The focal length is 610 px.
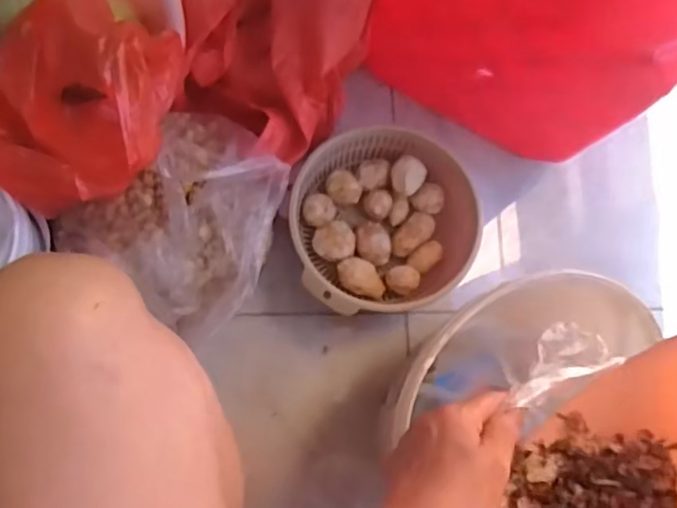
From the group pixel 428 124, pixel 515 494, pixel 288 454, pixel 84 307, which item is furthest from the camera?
pixel 428 124

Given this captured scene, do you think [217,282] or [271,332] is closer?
[217,282]

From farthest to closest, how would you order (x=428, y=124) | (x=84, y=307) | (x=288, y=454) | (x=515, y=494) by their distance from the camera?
(x=428, y=124), (x=288, y=454), (x=515, y=494), (x=84, y=307)

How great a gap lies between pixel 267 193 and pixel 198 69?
17.1 centimetres

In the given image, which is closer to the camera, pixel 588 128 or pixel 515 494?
pixel 515 494

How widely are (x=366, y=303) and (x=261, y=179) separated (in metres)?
0.180

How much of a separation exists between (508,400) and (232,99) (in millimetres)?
492

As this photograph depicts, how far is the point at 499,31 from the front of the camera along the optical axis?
615 mm

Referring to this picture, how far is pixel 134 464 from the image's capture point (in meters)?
0.299

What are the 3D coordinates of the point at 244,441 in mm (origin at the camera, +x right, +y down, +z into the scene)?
(-109, 216, 691)

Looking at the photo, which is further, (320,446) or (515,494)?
(320,446)

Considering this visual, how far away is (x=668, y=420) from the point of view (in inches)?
21.42

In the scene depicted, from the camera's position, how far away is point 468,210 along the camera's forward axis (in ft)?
2.391

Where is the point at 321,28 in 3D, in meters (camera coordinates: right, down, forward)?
(-0.020, -0.235, 0.650)

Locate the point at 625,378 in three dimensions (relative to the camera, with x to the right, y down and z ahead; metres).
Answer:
(0.242, 0.108, 0.559)

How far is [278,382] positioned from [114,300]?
0.430 meters

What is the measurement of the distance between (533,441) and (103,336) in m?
0.396

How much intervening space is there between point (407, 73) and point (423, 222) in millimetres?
178

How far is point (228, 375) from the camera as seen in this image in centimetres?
69.0

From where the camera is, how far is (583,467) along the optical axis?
51.5 centimetres

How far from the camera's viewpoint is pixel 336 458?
0.732 metres

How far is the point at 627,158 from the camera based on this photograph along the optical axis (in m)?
0.831

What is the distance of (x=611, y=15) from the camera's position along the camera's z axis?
1.838ft
